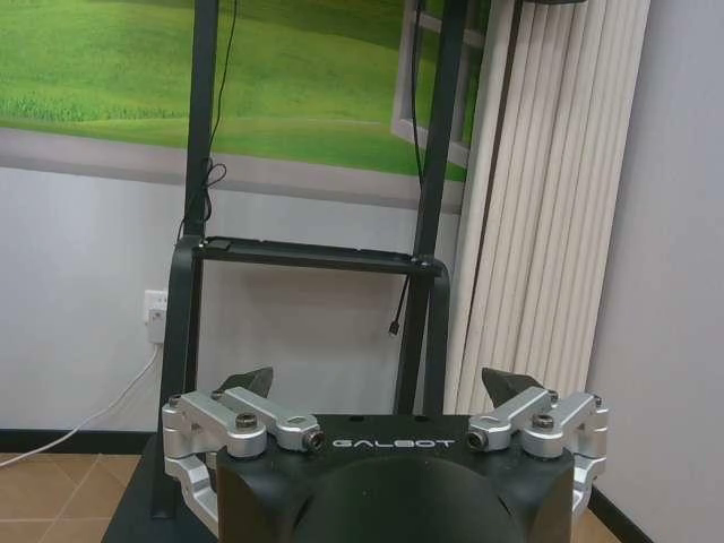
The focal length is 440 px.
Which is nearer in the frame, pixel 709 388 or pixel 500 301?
pixel 709 388

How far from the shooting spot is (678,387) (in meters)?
0.910

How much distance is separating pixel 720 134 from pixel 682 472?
0.680 m

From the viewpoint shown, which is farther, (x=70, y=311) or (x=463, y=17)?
(x=70, y=311)

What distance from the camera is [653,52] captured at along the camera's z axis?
102.0 cm

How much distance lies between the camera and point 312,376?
3.870 feet

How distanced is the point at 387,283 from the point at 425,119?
424 millimetres

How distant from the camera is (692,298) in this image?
892 mm

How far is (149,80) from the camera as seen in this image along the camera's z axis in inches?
38.97

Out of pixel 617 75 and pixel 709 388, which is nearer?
pixel 709 388

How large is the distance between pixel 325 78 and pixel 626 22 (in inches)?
27.25

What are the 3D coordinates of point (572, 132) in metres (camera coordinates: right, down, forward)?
(0.501, -0.329, 1.012)

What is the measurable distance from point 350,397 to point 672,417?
73.9cm

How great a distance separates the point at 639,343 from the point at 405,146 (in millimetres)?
721

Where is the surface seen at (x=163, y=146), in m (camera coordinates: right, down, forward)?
(-0.444, -0.298, 1.020)

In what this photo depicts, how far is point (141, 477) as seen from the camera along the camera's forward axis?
0.913 m

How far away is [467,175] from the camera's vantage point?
1.085 meters

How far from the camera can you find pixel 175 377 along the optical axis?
824 millimetres

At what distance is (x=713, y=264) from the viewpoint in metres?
0.854

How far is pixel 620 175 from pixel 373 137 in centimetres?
62.1

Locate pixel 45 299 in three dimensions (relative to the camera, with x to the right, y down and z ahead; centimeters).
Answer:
(-73.4, 5.7, 104.3)

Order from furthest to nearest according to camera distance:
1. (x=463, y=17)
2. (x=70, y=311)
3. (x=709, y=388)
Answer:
1. (x=70, y=311)
2. (x=463, y=17)
3. (x=709, y=388)

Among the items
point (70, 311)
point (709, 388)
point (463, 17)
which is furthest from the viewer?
point (70, 311)
